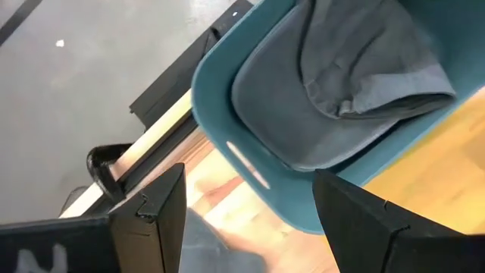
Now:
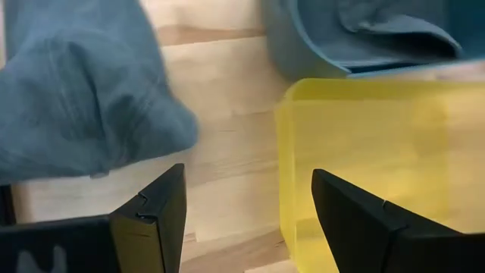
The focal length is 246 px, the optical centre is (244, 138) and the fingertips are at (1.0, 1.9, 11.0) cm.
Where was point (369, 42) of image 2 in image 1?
[360, 117]
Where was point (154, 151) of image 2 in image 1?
out of view
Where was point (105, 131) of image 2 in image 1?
out of view
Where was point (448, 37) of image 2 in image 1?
[433, 89]
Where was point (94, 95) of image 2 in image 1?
out of view
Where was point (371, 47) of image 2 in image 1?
[365, 119]
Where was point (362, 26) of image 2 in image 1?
[342, 112]
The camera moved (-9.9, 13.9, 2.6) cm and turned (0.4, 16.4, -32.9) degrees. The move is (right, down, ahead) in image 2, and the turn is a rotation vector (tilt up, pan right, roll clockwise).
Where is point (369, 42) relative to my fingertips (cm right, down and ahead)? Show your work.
Same point in image 1: (360, 117)
Lens distortion: small
With the camera's turn undone = (360, 117) rotated by (-0.4, -16.4, 32.9) degrees = (279, 162)
Parallax in y = 162 - 42 = 120 px
Pixels from centre = 162 - 138 = 24 px
Depth = (focal length · move down - pixels from centre · move ahead) / parallax = (246 · 13.9 - 24 · 2.6) / 120 = (3419.4 - 62.4) / 120 = 3357 / 120 = 28.0 cm
Right of the camera ≈ 14.4 cm
Down from the camera ≈ -11.0 cm
From the fingertips = (right, down, depth) - fingertips = (14.4, -11.0, 28.0) - (1.0, 1.9, 11.0) = (13.4, -12.9, 17.0) cm
If I closed now, would that point be between the fingertips? no
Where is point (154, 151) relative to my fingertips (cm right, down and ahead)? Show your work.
Same point in image 1: out of view, so can't triangulate
Depth by eye ≈ 23.6 cm
Right of the camera = (x - centre x) · depth / focal length = (154 - 244) · 23.6 / 246 = -8.6 cm
Down from the camera = (y - centre y) · depth / focal length = (151 - 138) · 23.6 / 246 = 1.2 cm
From the fingertips = (right, down, depth) - fingertips = (-8.6, 1.2, 23.6) - (1.0, 1.9, 11.0) = (-9.6, -0.7, 12.6) cm
If I closed now, would that point be between the fingertips? no
